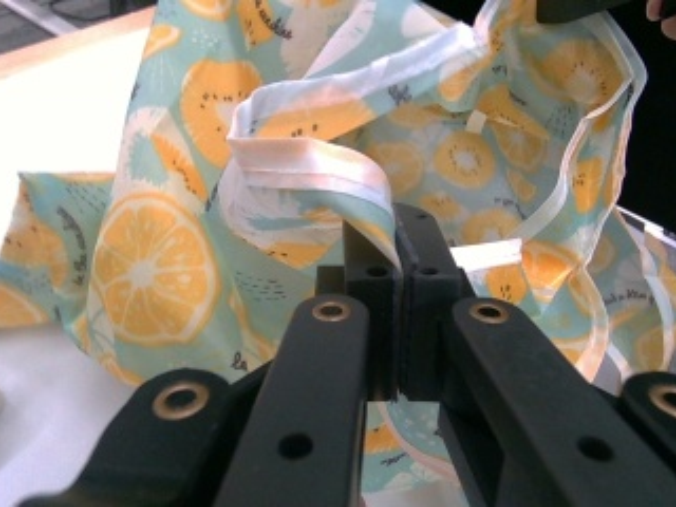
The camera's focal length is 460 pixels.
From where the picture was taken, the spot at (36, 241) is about 8.8 in away.
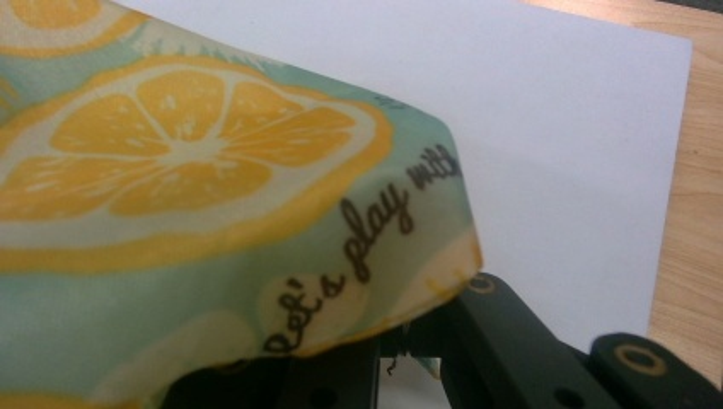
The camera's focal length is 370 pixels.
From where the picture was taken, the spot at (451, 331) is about 2.9 in away.
